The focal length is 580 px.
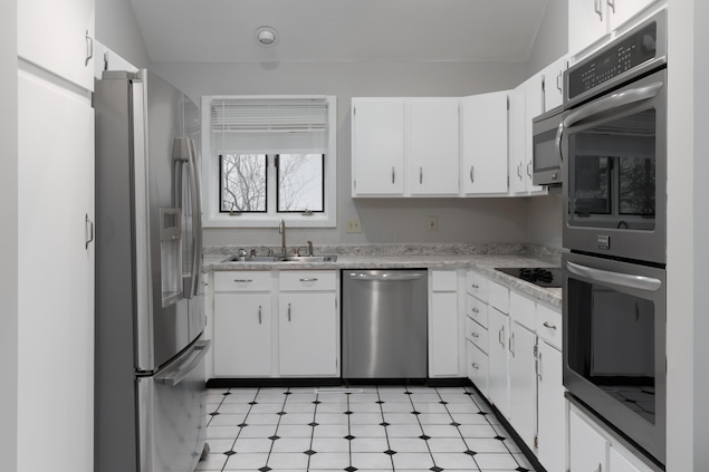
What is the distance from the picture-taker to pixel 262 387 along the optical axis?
13.4 feet

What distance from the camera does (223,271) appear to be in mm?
3974

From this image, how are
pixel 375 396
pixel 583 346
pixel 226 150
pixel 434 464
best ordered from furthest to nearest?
pixel 226 150, pixel 375 396, pixel 434 464, pixel 583 346

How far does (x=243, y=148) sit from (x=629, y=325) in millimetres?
3582

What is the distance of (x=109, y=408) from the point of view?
6.73 ft

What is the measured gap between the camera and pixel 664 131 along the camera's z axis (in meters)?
1.30

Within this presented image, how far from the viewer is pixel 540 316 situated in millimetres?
2493

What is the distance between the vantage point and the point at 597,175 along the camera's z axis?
165 centimetres

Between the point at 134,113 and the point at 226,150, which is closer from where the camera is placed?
the point at 134,113

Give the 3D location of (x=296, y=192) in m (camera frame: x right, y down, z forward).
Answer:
(-0.48, -0.36, 4.76)

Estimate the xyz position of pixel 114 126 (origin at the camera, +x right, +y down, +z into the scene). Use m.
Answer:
(-0.84, -0.38, 2.01)

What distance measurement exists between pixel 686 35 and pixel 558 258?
2837mm

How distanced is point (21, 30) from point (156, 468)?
152 cm

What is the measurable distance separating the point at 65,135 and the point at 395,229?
3.14m

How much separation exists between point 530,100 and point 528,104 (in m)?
0.05

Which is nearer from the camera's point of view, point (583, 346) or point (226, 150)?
point (583, 346)

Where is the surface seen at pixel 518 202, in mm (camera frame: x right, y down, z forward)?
(1316, -269, 4619)

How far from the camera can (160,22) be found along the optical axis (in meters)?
4.24

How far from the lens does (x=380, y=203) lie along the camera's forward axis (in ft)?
15.1

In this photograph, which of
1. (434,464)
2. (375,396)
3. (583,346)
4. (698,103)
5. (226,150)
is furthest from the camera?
(226,150)

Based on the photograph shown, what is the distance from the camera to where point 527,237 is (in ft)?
15.2

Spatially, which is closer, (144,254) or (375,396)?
(144,254)

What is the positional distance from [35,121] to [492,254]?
12.0 feet
